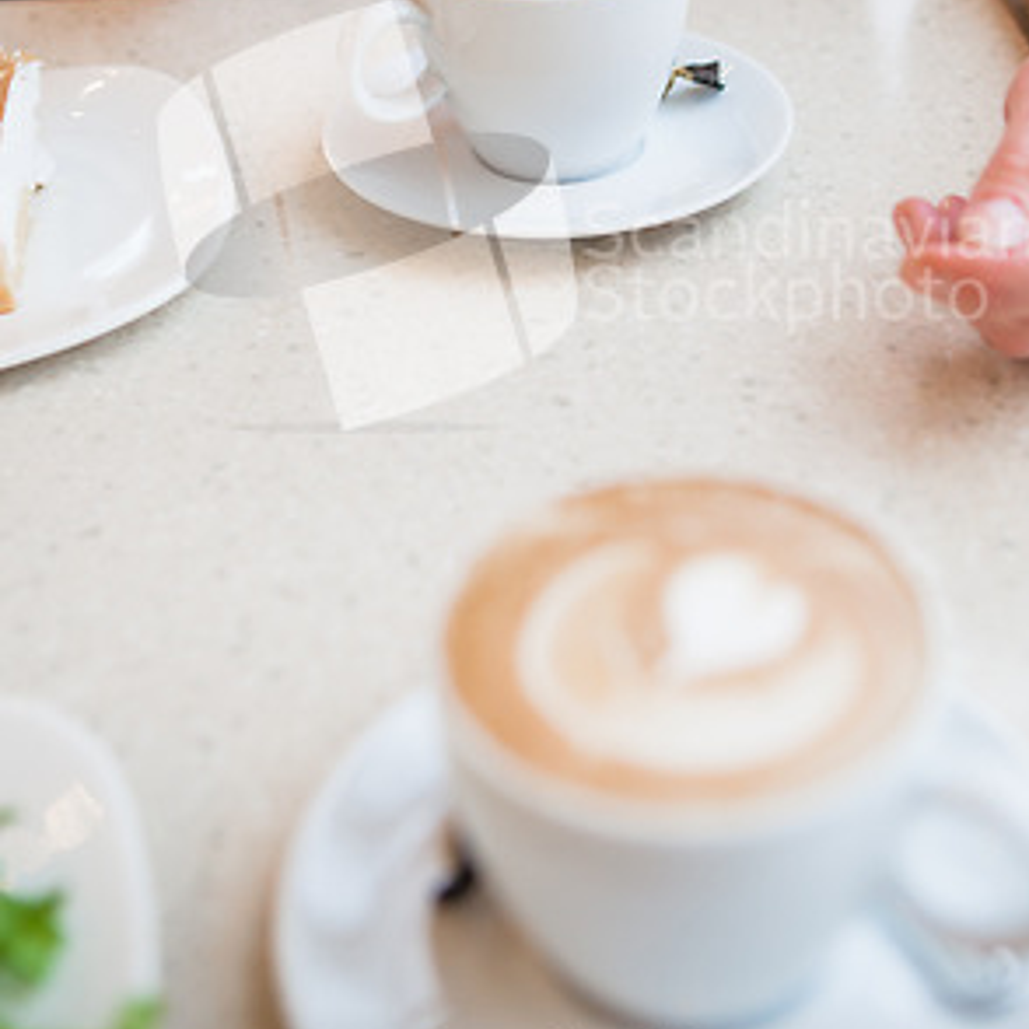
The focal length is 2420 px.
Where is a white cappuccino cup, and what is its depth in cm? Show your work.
Position in the image: (691, 740)
Endpoints: (649, 1020), (719, 481)
Apparent size = sqrt((719 - 649)**2 + (1020 - 481)**2) = 544 px
True size ~ 9.6 cm
Distance from the camera = focal length * true size / apparent size = 2420 * 9.6 / 544 = 42.7 cm
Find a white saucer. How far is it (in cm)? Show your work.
Position in the image: (565, 211)
Endpoints: (344, 183), (789, 138)
Apparent size = sqrt((789 - 344)**2 + (183 - 138)**2) = 447 px
True size ~ 13.5 cm
Distance from the camera = focal length * true size / apparent size = 2420 * 13.5 / 447 = 73.1 cm
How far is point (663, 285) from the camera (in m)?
0.679
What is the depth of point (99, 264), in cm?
68.6
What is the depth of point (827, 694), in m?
0.426
